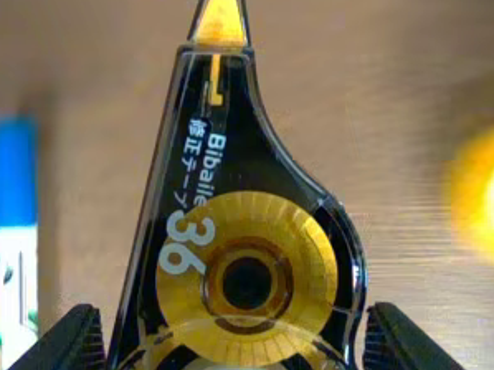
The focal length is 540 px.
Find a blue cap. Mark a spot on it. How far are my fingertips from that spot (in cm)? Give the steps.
Where the fingertips would meet: at (235, 331), depth ~ 9.5 cm
Blue cap: at (14, 151), depth ~ 19.8 cm
Ahead = object depth - fingertip depth = 19.8 - 9.5 = 10.3 cm
Right of the fingertips ~ -8.3 cm
Down from the fingertips ~ -3.0 cm
Straight-line distance = sqrt(ahead**2 + right**2 + down**2) = sqrt(10.3**2 + (-8.3)**2 + (-3.0)**2) = 13.6 cm
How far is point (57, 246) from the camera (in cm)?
20.5
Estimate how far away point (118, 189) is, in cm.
20.5
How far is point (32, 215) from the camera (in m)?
0.19
